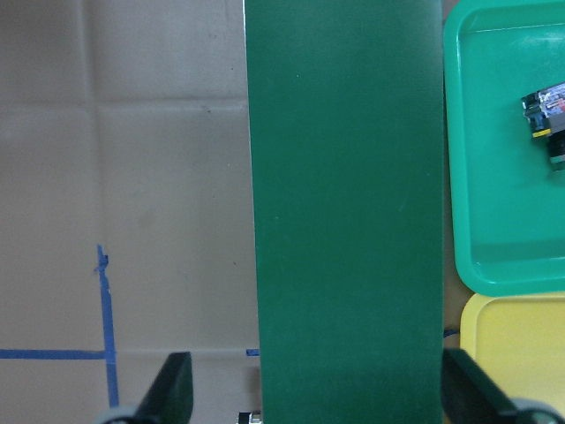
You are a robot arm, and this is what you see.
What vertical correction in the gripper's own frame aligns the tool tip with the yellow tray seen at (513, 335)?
83 millimeters down.

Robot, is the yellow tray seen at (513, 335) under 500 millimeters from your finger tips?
Yes.

